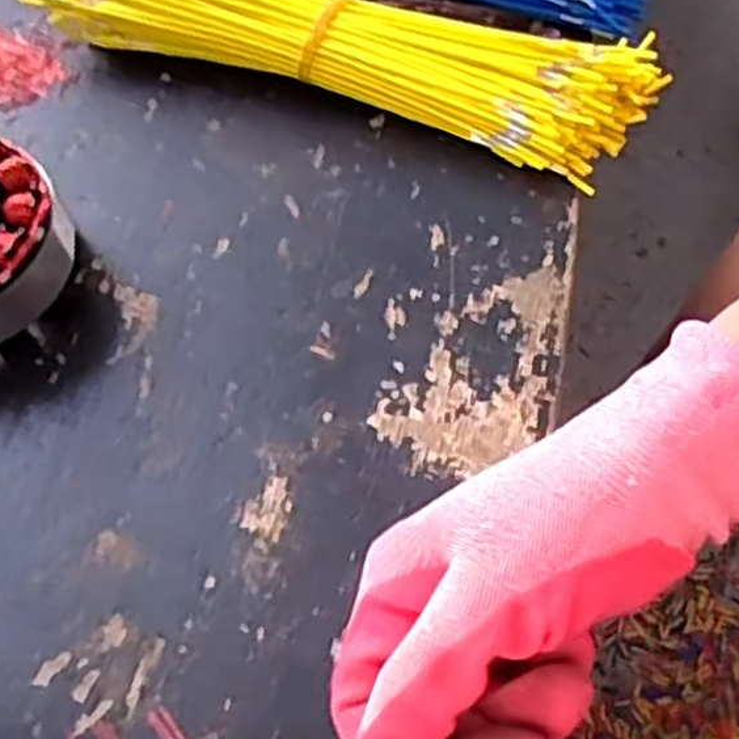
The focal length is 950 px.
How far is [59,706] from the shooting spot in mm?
307

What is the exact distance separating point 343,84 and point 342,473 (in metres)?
0.182

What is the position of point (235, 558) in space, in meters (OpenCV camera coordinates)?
(-0.043, 0.064, 0.326)

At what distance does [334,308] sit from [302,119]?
10.3 centimetres

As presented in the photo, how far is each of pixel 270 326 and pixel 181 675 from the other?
0.133m

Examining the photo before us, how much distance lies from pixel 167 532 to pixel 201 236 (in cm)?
12.8

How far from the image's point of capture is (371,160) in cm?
41.7

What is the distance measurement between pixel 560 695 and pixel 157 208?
0.269m

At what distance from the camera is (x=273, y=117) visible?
0.436 m

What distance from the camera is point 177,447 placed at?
0.352 meters

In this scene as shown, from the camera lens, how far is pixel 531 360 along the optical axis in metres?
0.354

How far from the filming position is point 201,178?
1.380 feet

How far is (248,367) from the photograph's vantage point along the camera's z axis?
36.6cm

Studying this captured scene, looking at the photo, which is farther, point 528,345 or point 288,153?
point 288,153

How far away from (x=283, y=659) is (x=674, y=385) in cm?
15.3

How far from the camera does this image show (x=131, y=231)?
0.409m

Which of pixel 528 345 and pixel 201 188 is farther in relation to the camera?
pixel 201 188

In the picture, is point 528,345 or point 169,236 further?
point 169,236

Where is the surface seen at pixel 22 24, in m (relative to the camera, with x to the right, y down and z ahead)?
(-0.152, -0.156, 0.472)

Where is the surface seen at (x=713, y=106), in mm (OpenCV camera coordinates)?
(433, -329, 1149)

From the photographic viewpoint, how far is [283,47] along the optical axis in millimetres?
425
